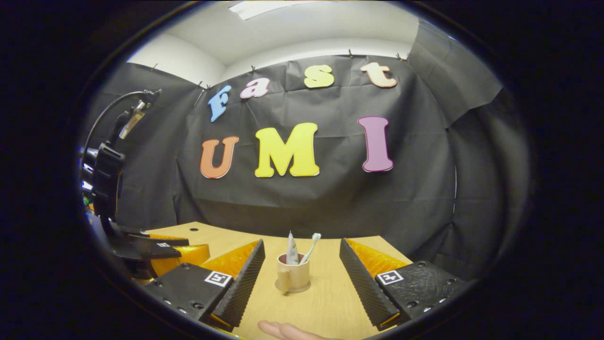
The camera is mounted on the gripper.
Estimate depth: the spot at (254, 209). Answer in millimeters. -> 754 mm
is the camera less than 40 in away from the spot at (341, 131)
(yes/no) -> yes
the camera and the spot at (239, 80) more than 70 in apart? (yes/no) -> no
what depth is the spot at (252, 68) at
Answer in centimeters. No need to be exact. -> 104 cm
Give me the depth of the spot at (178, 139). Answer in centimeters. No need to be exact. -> 99 cm
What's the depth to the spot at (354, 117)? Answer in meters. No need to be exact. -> 0.72 m
